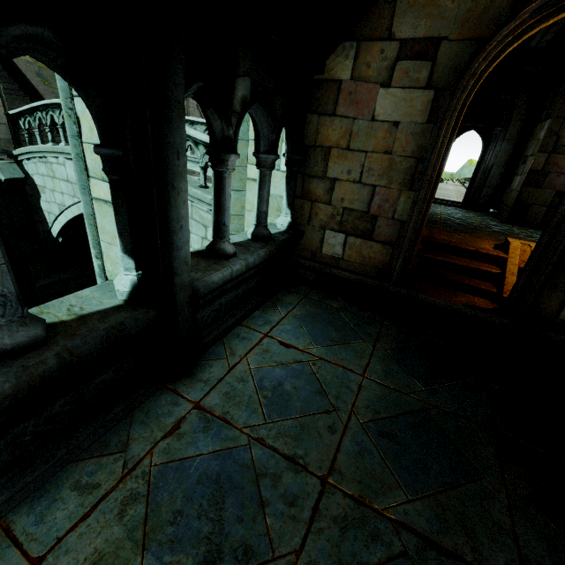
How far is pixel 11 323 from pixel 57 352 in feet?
1.05

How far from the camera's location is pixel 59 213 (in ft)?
31.3

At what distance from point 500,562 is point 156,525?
2372mm

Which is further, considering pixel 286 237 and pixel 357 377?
pixel 286 237

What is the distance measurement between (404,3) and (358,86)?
0.99 m

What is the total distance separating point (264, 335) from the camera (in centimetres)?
389

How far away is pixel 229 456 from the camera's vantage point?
2379 millimetres

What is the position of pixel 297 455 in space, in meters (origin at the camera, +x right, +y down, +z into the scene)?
(0.13, 1.50, 2.46)

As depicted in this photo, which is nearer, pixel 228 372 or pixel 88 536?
pixel 88 536

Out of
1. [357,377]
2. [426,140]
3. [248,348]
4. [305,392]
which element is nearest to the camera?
[305,392]

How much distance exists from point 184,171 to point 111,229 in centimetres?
91

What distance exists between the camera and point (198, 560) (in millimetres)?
1788

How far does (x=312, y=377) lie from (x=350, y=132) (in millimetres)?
3737

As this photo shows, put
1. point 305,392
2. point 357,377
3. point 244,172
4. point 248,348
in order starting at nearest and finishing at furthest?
point 305,392
point 357,377
point 248,348
point 244,172

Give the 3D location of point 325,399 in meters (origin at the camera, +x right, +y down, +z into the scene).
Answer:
(0.46, 1.26, 3.03)

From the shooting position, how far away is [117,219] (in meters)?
2.33

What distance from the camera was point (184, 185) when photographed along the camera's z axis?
2.36m

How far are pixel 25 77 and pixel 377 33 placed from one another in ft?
51.0

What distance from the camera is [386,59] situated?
3941mm

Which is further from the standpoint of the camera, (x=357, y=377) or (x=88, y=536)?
(x=357, y=377)

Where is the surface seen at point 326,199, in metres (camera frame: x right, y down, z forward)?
(0.78, -1.48, 5.02)

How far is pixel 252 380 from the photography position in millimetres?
3160

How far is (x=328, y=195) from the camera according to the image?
16.3 feet
